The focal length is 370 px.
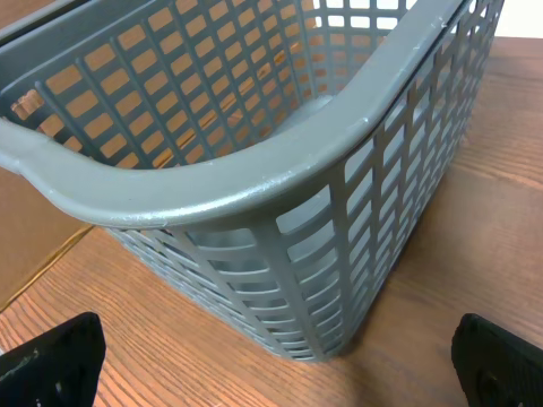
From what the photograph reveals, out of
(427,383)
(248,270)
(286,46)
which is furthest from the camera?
(286,46)

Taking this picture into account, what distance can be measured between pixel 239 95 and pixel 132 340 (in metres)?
0.303

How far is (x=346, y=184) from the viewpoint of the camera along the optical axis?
154 millimetres

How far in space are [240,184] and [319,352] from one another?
21.4cm

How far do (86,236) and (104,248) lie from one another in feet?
0.146

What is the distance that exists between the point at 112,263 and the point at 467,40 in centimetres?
44.4

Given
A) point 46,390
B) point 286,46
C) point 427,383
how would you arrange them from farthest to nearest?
1. point 286,46
2. point 427,383
3. point 46,390

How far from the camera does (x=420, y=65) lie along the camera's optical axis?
134mm

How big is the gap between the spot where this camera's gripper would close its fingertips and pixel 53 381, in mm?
50

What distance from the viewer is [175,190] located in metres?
0.105

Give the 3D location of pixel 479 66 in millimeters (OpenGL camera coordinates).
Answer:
(178, 118, -311)

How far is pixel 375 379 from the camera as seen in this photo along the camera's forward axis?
30.6 centimetres

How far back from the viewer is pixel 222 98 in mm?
431

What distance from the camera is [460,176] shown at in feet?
1.404

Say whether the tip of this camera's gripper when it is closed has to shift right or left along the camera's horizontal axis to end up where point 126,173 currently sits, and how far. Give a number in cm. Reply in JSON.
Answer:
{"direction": "left", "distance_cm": 4.6}

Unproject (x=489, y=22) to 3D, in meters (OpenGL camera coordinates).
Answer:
(0.165, 0.137, -0.274)

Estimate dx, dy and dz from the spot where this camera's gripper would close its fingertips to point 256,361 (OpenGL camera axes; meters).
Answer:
(-0.014, -0.113, -0.245)

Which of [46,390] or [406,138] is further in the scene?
[406,138]

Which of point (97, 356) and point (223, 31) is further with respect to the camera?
point (223, 31)

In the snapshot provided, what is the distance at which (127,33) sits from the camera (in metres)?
0.325

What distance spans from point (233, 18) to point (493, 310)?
0.396 m

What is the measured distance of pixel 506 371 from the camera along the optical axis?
0.072 meters

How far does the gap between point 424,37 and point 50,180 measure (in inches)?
5.63

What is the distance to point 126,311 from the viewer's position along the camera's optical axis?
1.353 feet

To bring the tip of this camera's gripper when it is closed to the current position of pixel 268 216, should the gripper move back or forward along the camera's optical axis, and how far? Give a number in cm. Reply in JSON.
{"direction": "forward", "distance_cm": 3.2}

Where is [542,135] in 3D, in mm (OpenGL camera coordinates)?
(332, 84, -442)
